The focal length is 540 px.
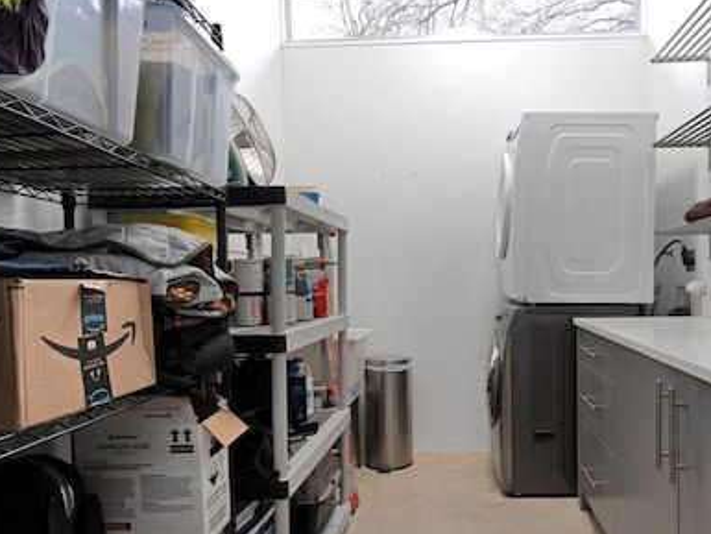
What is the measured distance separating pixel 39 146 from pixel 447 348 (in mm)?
2637

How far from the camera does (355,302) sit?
347cm

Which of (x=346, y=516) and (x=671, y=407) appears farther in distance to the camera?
(x=346, y=516)

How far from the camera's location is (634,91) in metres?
3.11

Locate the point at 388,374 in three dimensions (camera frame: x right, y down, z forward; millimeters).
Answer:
(210, 628, 3114)

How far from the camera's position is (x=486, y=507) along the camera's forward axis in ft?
7.96

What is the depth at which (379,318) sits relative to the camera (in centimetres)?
344

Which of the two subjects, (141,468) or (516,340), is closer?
(141,468)

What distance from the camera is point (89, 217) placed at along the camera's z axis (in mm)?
1635

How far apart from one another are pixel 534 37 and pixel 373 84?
1029 millimetres

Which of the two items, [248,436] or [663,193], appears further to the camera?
[663,193]

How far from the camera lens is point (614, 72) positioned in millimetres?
3137

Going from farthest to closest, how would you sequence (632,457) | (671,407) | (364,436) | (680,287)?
(364,436) > (680,287) > (632,457) > (671,407)

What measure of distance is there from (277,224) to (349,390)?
1220 millimetres

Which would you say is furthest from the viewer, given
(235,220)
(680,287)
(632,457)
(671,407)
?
(680,287)

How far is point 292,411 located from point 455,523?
3.05ft

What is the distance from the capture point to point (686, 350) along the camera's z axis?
1.28 metres

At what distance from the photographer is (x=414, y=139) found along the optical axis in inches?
134

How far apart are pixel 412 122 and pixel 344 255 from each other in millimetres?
1349

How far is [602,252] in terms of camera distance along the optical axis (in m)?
2.48

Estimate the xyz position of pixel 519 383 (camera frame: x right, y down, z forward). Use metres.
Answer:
(0.81, 0.57, 2.49)

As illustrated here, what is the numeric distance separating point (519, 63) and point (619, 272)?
1526 mm

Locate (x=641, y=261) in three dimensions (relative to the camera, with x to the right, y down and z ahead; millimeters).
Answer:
(1410, -30, 2450)
